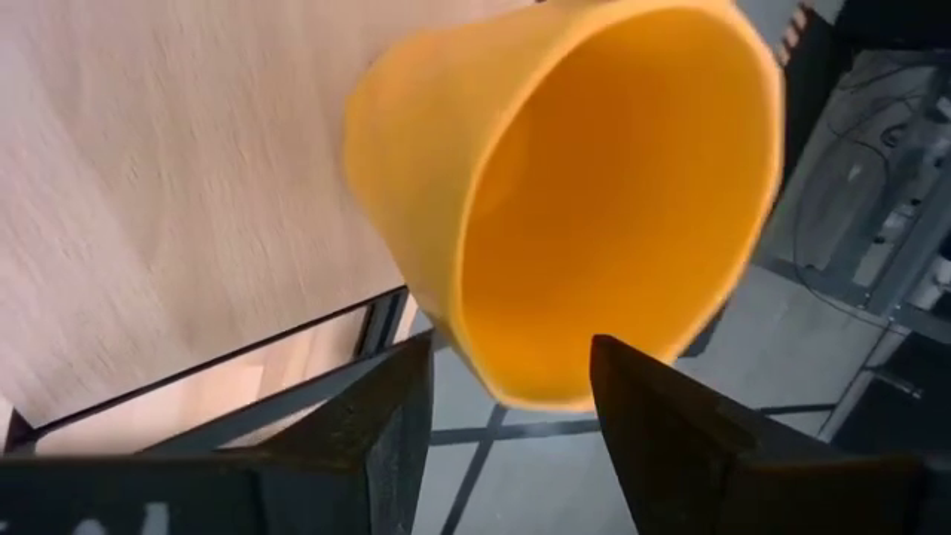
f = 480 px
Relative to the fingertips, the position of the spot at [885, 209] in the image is higher.
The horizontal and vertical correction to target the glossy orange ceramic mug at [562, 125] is 19 mm to the right and 45 mm up.
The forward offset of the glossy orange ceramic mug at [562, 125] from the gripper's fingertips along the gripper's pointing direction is 73 mm.
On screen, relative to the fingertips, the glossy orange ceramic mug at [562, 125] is higher.
